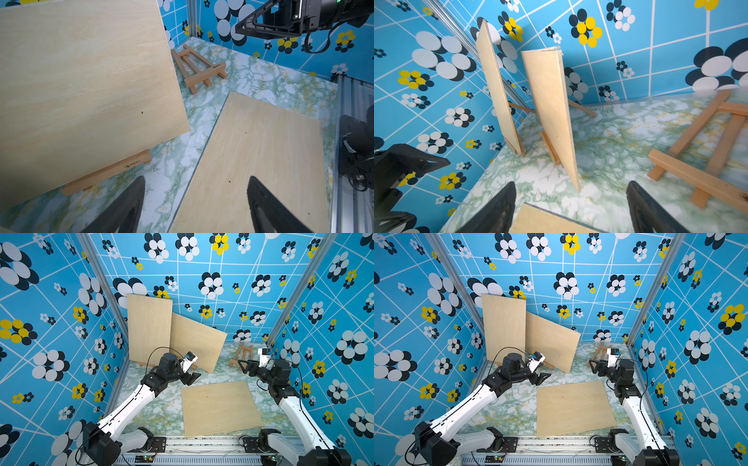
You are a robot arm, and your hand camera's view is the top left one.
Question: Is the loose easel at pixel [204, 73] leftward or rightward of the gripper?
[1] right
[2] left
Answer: 1

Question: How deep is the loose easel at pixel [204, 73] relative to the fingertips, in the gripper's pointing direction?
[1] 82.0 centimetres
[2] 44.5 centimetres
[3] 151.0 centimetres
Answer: 2

